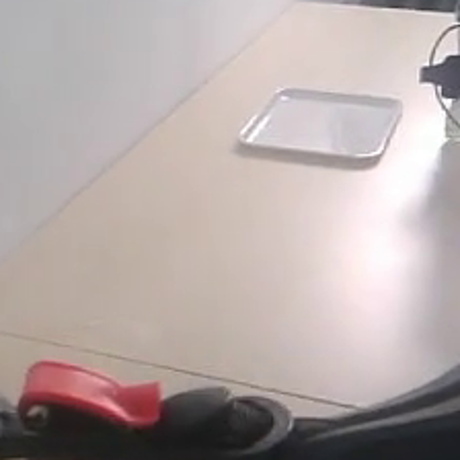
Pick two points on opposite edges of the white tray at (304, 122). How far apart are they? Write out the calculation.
True size: about 13.5 cm
Opposite edges: (255, 117), (390, 132)
Size in the image = sqrt((390 - 255)^2 + (132 - 117)^2) = 136 px
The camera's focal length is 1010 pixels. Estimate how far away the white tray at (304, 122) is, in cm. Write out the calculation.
Depth = focal length * true size / size in the image = 1010 * 13.5 / 136 = 100.3 cm
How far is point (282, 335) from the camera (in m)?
0.689
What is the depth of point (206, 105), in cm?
106.5
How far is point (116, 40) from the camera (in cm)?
89.2
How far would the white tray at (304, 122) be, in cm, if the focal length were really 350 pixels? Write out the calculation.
Depth = focal length * true size / size in the image = 350 * 13.5 / 136 = 34.7 cm
